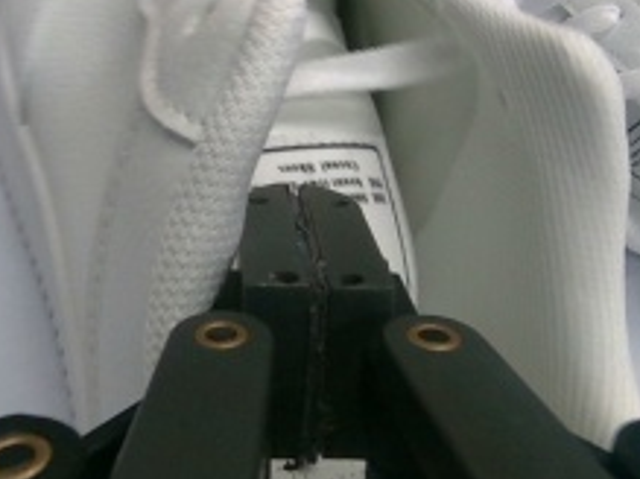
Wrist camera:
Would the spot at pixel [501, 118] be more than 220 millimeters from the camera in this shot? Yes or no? no
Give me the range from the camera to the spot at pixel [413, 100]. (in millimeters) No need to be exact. 128 millimeters
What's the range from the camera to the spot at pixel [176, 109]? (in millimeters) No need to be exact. 93 millimeters
